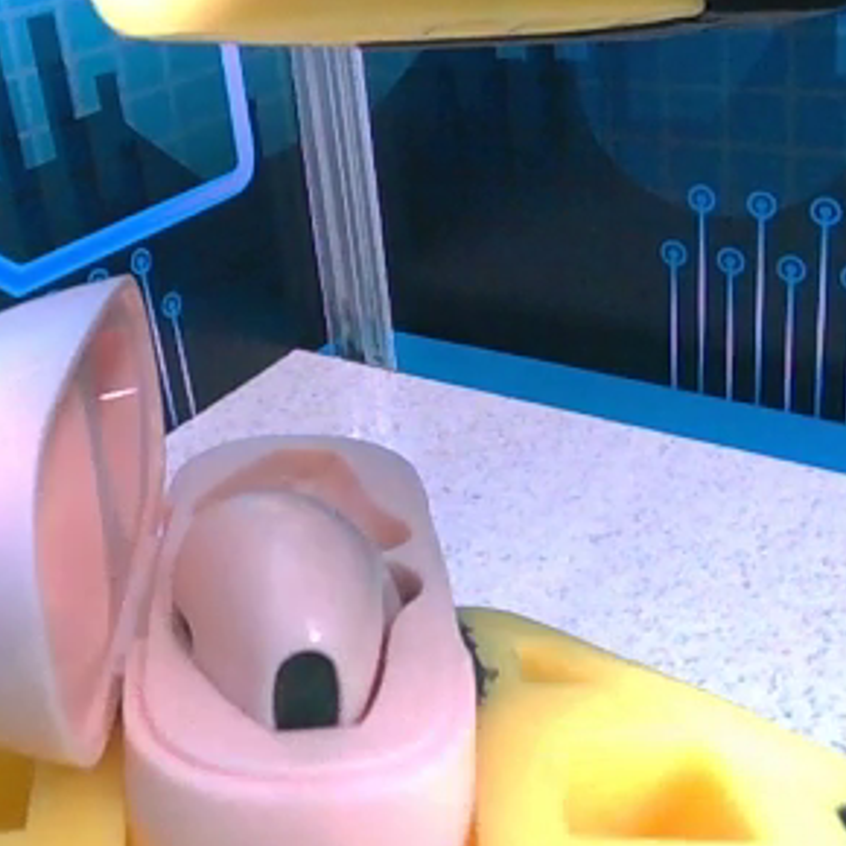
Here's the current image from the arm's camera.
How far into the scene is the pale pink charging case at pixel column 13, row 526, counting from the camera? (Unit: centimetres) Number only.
5.6
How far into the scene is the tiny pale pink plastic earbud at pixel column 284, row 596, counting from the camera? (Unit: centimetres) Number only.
6.0
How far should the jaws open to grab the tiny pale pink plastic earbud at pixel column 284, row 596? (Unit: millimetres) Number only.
13
